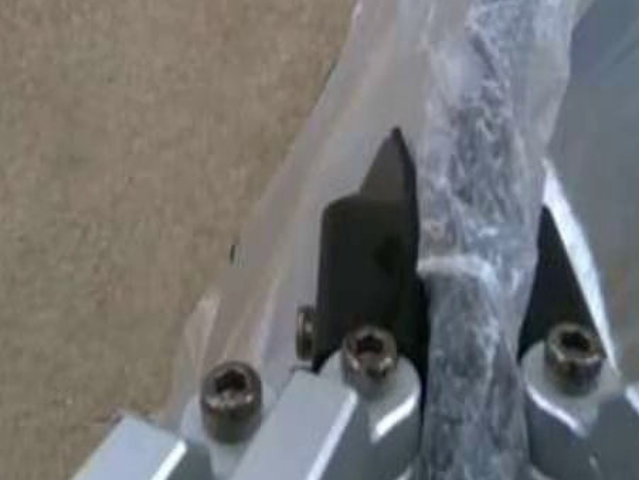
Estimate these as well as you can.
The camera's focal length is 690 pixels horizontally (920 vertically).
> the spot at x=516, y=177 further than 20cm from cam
No
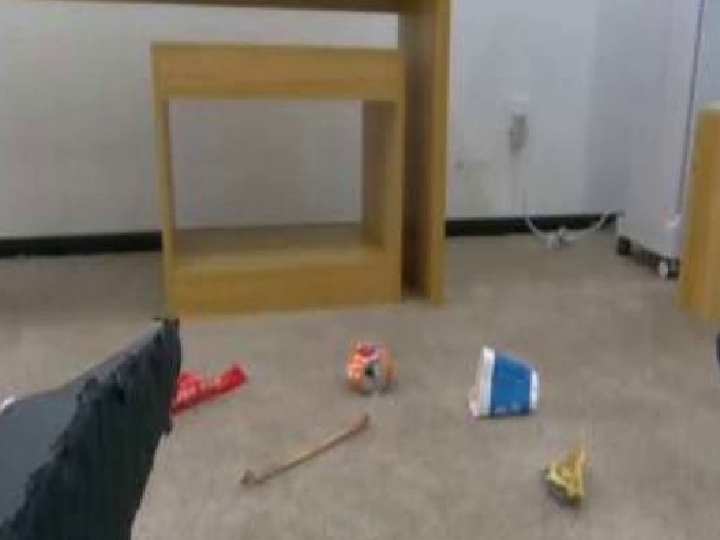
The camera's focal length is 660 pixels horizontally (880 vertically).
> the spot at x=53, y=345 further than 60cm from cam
Yes
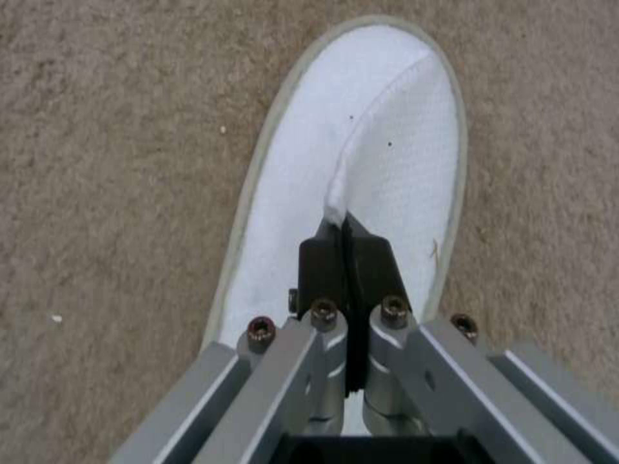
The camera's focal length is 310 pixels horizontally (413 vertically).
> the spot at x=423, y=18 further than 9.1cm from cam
Yes
